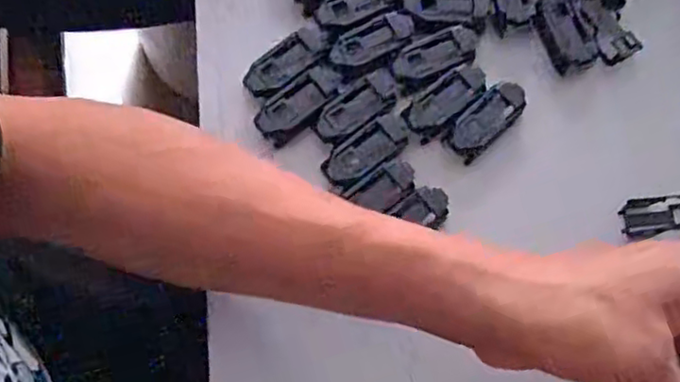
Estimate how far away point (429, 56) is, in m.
0.341
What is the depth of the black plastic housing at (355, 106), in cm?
33.6
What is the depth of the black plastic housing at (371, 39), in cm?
34.4
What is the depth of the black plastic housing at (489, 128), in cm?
34.2
